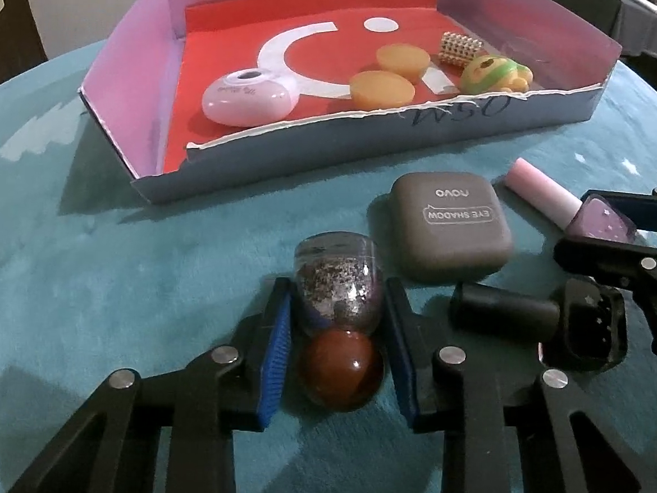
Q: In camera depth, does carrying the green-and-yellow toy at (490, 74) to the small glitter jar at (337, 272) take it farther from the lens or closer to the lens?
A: closer
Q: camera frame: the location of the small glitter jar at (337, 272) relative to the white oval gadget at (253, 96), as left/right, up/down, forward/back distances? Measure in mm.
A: right: 42, then down: 74, then back: 59
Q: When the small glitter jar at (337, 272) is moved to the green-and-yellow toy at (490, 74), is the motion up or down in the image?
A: up
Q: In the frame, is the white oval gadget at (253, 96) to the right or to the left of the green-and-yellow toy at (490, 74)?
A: left
